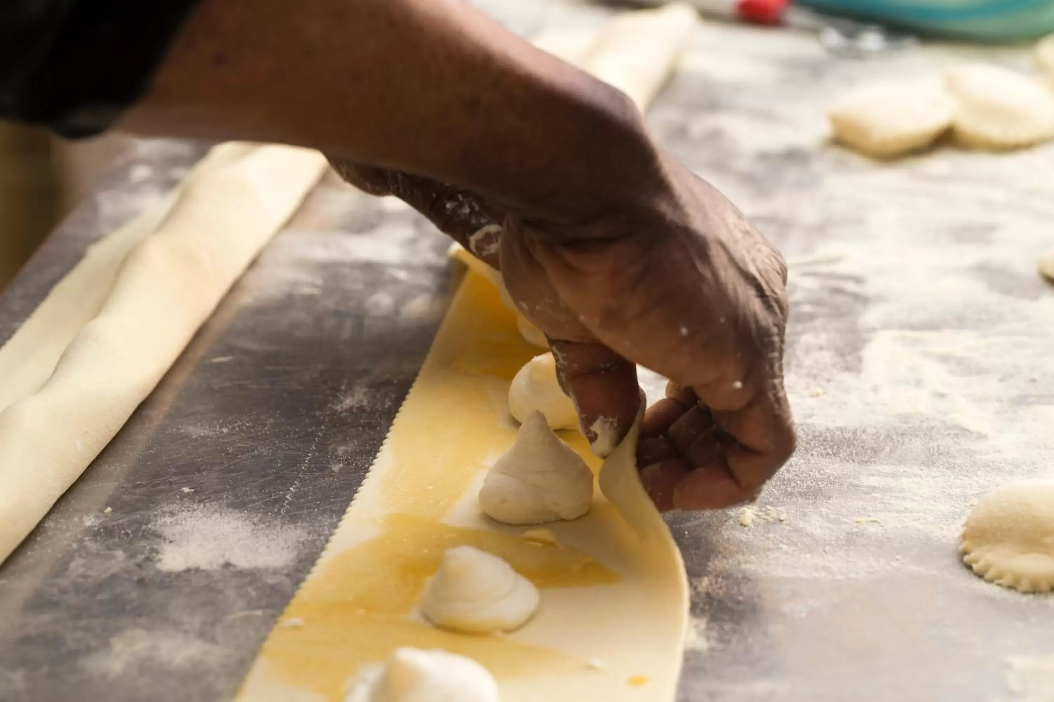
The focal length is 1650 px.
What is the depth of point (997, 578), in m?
0.500
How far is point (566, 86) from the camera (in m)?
0.452
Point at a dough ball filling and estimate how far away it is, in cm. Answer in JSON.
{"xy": [477, 594], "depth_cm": 47.9}
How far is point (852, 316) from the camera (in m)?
0.646
